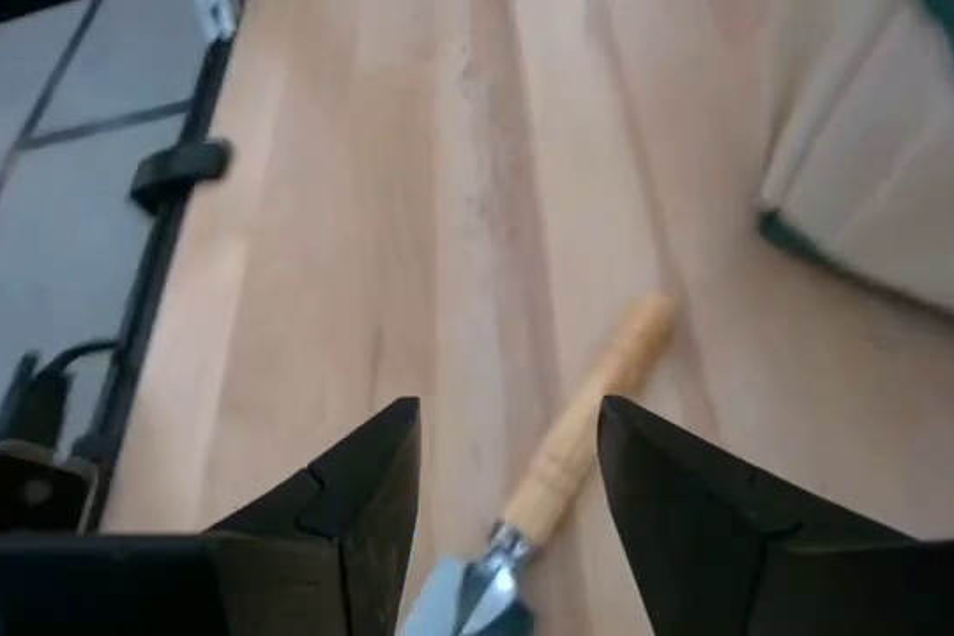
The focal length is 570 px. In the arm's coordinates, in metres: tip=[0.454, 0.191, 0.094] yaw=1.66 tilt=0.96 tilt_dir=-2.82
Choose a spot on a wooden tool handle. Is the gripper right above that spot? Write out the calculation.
Wooden tool handle: pixel (564, 456)
Going straight down, the gripper lands at: (572, 520)
Offset right in the picture ≈ 0.001 m
Offset up in the picture ≈ 0.017 m
Picture right, in the arm's axes = (cos(yaw), sin(yaw)) = (cos(1.66), sin(1.66)) = (-0.089, 0.996)
Picture up, in the arm's axes = (-sin(yaw), cos(yaw)) = (-0.996, -0.089)
Move = offset right × picture right + offset up × picture up = 0.001 × (-0.089, 0.996) + 0.017 × (-0.996, -0.089) = (-0.017, -0.001) m
Target = tip + move = (0.454, 0.191) + (-0.017, -0.001) = (0.437, 0.190) m
Length of the move = √((-0.017)² + (-0.001)²) = 0.017 m
Lined up (within 0.02 m)? 0.017 < 0.02, so yes
